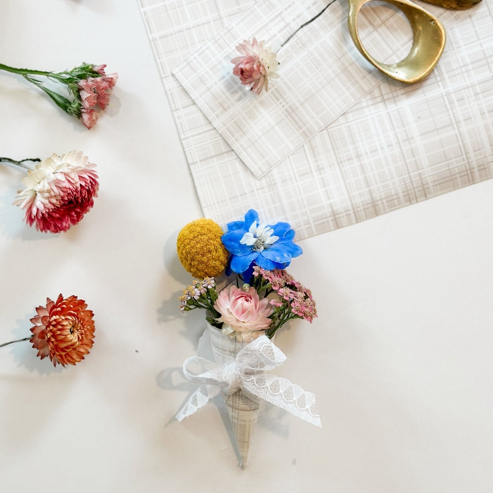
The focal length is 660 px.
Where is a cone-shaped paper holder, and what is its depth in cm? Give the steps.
Position in the image: (239, 399)
Edges: (218, 329), (246, 464)
Apparent size = sqrt((246 - 218)^2 + (464 - 329)^2) = 138 px
Actual size ≈ 7.3 cm
Depth = focal length * actual size / apparent size = 660 * 7.3 / 138 = 34.9 cm
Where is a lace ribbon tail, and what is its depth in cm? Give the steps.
Position in the image: (291, 404)
Edges: (245, 382), (321, 422)
Apparent size = sqrt((321 - 245)^2 + (422 - 382)^2) = 86 px
Actual size ≈ 4.3 cm
Depth = focal length * actual size / apparent size = 660 * 4.3 / 86 = 33.0 cm
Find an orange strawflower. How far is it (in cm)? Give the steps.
Position in the image: (63, 330)
Edges: (56, 366), (69, 296)
Apparent size = sqrt((69 - 56)^2 + (366 - 296)^2) = 71 px
Actual size ≈ 3.6 cm
Depth = focal length * actual size / apparent size = 660 * 3.6 / 71 = 33.5 cm
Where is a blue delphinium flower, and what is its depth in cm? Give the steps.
Position in the image: (259, 244)
Edges: (223, 241), (300, 248)
Apparent size = sqrt((300 - 223)^2 + (248 - 241)^2) = 77 px
Actual size ≈ 3.9 cm
Depth = focal length * actual size / apparent size = 660 * 3.9 / 77 = 33.4 cm
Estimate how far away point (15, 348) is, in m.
0.36
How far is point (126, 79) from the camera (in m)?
0.36
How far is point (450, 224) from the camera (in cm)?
36.0
